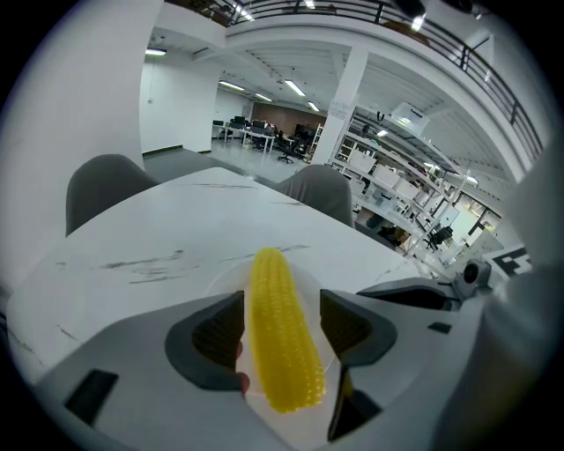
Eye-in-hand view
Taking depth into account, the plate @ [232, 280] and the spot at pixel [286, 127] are 680.4 cm apart.
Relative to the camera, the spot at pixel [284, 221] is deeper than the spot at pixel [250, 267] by 9.8 cm.
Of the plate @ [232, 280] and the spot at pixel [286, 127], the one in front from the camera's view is the plate @ [232, 280].
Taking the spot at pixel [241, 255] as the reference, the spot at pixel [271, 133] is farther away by 442.4 cm.
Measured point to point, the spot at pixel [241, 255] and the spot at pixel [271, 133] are 578.9 cm apart.
